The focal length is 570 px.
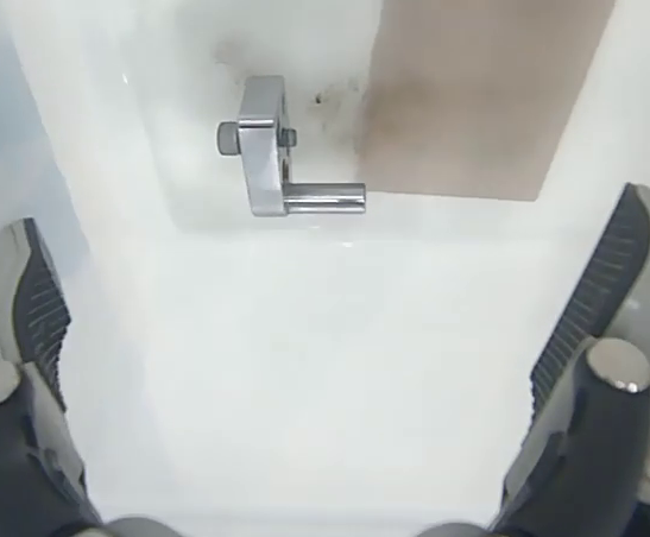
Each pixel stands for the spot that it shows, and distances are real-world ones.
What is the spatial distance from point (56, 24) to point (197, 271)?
0.105 m

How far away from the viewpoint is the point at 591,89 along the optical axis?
166 mm

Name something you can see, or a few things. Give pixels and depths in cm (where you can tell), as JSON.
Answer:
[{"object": "clear bin", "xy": [279, 353]}, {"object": "clamp-like metal bracket", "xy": [270, 162], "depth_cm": 15.7}]

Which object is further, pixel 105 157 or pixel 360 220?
pixel 360 220

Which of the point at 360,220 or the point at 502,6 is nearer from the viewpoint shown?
the point at 502,6

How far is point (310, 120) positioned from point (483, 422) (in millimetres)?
205

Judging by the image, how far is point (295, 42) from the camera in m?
0.150

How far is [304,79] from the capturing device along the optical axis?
0.159m

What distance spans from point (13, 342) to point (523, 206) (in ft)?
0.543

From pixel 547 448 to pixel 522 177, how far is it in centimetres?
12.8

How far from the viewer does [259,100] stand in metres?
0.154

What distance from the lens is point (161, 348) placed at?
0.255 meters

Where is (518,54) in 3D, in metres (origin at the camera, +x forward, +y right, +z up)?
(0.157, 0.056, 0.060)

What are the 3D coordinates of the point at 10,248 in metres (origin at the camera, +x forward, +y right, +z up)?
(0.104, -0.058, 0.003)

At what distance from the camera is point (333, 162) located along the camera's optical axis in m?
0.182

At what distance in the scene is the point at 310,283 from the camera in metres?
0.226

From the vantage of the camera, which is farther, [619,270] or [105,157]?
[105,157]

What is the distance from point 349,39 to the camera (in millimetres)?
151
